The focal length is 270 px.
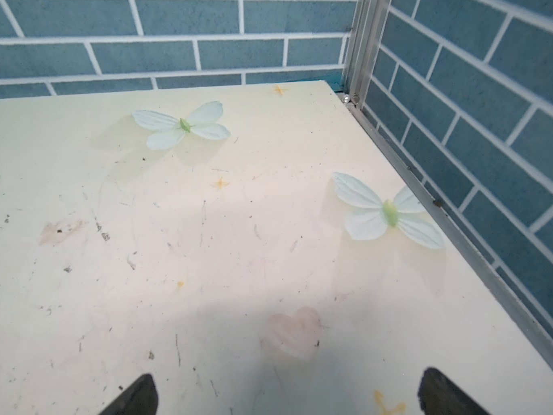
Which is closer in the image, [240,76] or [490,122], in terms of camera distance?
[490,122]

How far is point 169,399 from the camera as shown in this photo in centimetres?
14.5

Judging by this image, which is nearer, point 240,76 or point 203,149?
point 203,149

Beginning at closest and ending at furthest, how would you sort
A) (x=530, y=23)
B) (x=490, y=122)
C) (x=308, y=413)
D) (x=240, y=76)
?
1. (x=308, y=413)
2. (x=530, y=23)
3. (x=490, y=122)
4. (x=240, y=76)

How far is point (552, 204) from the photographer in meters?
0.209

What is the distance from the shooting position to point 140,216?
0.232 metres

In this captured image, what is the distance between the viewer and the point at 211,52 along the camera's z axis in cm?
39.1

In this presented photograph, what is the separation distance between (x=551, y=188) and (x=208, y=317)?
0.276m

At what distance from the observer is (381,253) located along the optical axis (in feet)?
0.718

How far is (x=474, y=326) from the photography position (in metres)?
0.181

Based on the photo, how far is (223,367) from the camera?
0.157 m

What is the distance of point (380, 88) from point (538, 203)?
0.254m

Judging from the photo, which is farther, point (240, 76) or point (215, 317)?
point (240, 76)

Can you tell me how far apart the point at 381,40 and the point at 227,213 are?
0.330 m

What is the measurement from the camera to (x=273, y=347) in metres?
0.166

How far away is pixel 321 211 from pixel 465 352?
0.465ft

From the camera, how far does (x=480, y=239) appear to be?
0.275 m

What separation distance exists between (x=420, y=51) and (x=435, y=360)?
0.313 meters

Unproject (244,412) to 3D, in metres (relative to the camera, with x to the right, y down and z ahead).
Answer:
(-0.017, 0.106, 0.142)

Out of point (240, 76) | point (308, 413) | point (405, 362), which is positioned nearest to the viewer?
point (308, 413)

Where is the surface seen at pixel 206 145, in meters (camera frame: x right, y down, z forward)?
(-0.075, -0.061, 0.303)

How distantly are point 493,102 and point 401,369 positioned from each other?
235mm

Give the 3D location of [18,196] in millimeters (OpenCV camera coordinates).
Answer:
(-220, -8, 241)
